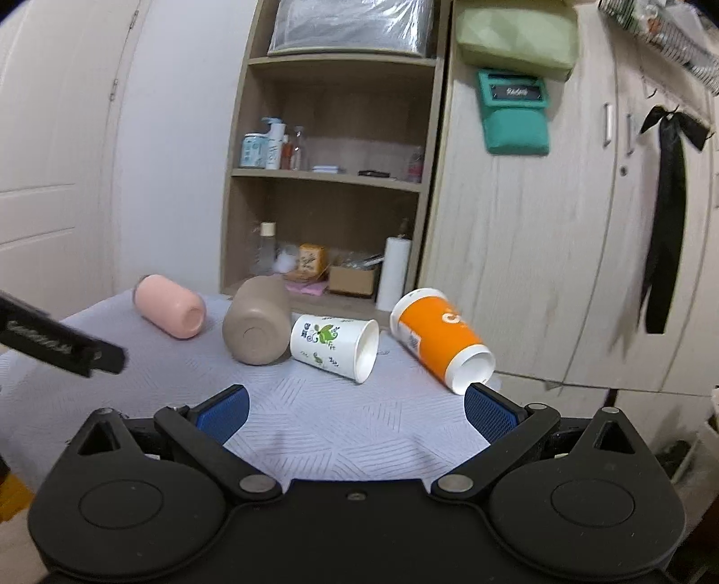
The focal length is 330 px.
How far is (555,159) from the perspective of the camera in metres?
0.54

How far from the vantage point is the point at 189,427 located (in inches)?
2.92

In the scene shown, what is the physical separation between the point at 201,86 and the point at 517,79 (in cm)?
114.3

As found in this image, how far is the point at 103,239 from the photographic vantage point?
3.887 feet

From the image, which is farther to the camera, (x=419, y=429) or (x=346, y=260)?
(x=346, y=260)

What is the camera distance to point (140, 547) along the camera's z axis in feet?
0.11

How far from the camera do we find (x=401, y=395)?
0.34m

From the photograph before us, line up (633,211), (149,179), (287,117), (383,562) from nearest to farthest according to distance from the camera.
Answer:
(383,562) < (633,211) < (287,117) < (149,179)

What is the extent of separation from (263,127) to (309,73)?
0.663 ft

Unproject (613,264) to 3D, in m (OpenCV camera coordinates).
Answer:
(0.559, -0.103, 0.567)

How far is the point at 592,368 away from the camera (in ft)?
2.12

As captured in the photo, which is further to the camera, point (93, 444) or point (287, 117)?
point (287, 117)

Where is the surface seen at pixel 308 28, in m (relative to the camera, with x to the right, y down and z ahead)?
(-0.115, -0.670, 0.572)

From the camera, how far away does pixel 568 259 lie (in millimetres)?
590

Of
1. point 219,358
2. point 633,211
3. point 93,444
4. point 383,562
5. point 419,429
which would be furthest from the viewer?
point 633,211

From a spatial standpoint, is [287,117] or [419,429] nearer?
[419,429]

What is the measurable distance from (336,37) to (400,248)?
0.54 meters

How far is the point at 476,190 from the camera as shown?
59.4cm

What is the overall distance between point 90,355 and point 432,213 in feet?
2.03

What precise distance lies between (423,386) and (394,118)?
835mm

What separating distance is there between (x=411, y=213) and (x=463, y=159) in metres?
0.38

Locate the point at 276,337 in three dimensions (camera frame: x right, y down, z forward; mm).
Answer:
(-84, 26, 337)

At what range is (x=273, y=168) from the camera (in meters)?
0.77
